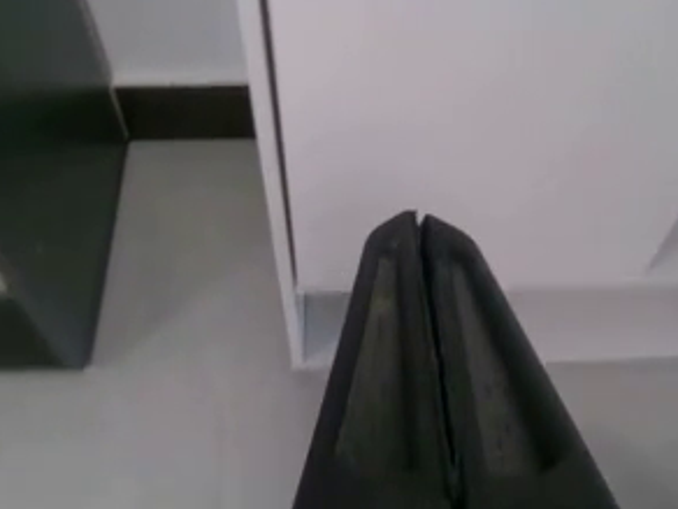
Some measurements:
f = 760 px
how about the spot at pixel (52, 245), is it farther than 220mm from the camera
yep
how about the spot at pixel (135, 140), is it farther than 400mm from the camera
yep
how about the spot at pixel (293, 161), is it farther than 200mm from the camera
yep
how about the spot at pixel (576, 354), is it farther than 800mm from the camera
nope
